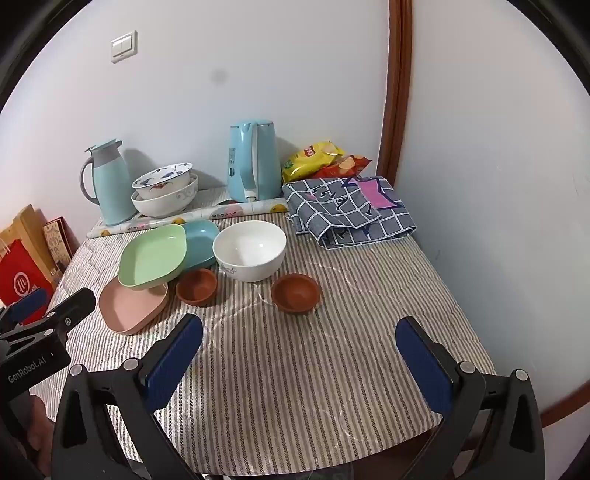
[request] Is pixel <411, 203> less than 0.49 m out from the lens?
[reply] No
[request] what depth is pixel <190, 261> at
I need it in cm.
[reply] It's about 40.2 cm away.
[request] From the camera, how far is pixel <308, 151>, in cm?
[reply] It's roughly 58.7 cm from the lens.
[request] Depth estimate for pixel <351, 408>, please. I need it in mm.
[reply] 226 mm, roughly.
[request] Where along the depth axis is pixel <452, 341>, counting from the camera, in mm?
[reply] I'd say 287 mm.
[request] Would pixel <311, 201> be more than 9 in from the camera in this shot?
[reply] Yes
